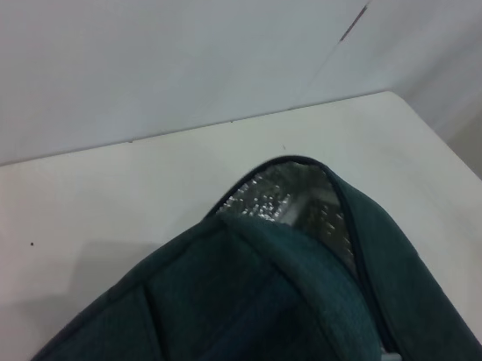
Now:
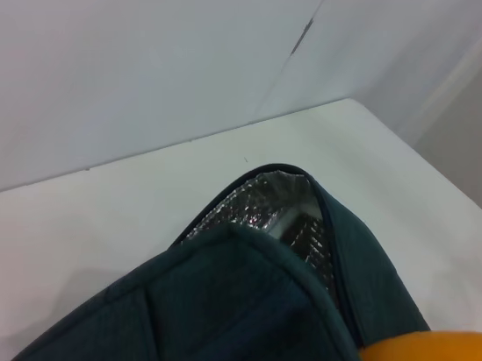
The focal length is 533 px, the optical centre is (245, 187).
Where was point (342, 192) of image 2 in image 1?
[377, 186]
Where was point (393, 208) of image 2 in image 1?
[427, 206]
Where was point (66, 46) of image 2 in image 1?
[125, 16]
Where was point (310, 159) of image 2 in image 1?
[347, 149]
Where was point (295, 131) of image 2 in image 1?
[334, 121]
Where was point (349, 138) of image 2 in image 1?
[387, 131]
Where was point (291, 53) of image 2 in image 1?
[340, 41]
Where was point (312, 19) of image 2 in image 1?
[366, 6]
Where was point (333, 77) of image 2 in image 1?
[377, 68]
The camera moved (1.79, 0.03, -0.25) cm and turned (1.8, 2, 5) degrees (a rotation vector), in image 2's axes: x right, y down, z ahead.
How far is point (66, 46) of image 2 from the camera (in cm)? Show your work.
Same point in image 1: (125, 16)
Lens distortion: small
Without the rotation = (125, 16) rotated by (-1.8, -2, -5) degrees = (93, 45)
Parallax in x = 93 - 66 = 27 px
Pixels from centre = 93 - 245 = -152 px
Depth = (focal length * move right - pixels from centre * move ahead) / parallax = (533 * 1.79 - (-152) * (-0.25)) / 27 = (954.07 - 38) / 27 = 916.07 / 27 = 33.9 cm
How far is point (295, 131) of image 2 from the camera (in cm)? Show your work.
Same point in image 1: (334, 121)
Lens distortion: small
Without the rotation = (334, 121) rotated by (-1.8, -2, -5) degrees = (309, 132)
Parallax in x = 309 - 295 = 14 px
Pixels from centre = 309 - 245 = 64 px
Depth = (focal length * move right - pixels from centre * move ahead) / parallax = (533 * 1.79 - 64 * (-0.25)) / 14 = (954.07 - (-16)) / 14 = 970.07 / 14 = 69.3 cm
